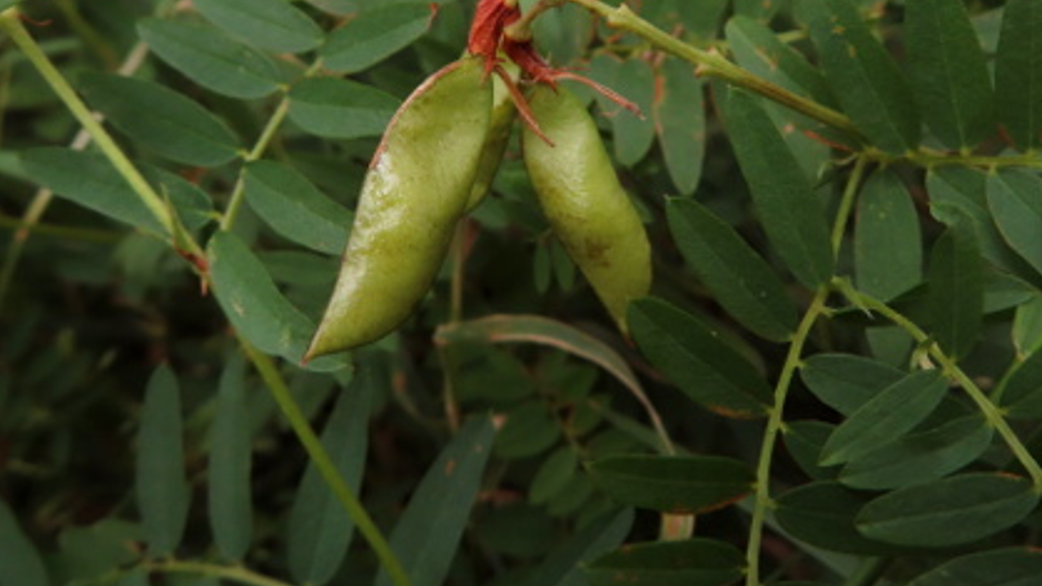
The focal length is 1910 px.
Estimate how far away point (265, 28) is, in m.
0.244
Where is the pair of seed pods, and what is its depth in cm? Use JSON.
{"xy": [459, 178], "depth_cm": 20.1}
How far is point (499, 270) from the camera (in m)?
0.281
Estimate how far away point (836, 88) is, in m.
0.219
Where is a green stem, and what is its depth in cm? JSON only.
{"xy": [684, 51], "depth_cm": 20.7}
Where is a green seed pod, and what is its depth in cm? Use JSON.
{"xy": [410, 208], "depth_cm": 19.9}
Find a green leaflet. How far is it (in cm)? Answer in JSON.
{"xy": [1033, 56], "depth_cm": 21.3}
